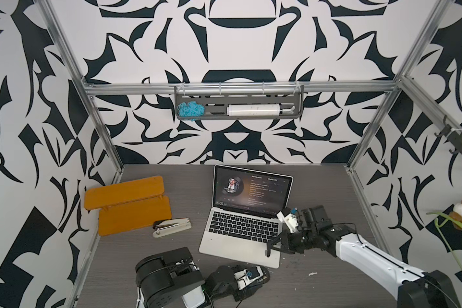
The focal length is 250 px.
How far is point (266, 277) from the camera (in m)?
0.852
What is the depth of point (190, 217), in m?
1.018
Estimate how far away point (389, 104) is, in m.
0.978
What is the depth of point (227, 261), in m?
0.913
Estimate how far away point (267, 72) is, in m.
0.920
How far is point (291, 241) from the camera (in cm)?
75.2
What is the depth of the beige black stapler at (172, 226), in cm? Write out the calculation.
Actual size: about 14.8 cm
Opposite edges: (153, 229), (191, 224)
Size in the image = sqrt((191 - 153)^2 + (229 - 224)^2) = 38 px
Distance from the camera = focal length * actual size / size in the image = 250 * 14.8 / 38 = 97.4 cm
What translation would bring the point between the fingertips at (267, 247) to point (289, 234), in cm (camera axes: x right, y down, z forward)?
5.4, -5.5, -6.9
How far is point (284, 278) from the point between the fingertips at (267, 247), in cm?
14.5
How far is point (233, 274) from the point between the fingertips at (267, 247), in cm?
17.1
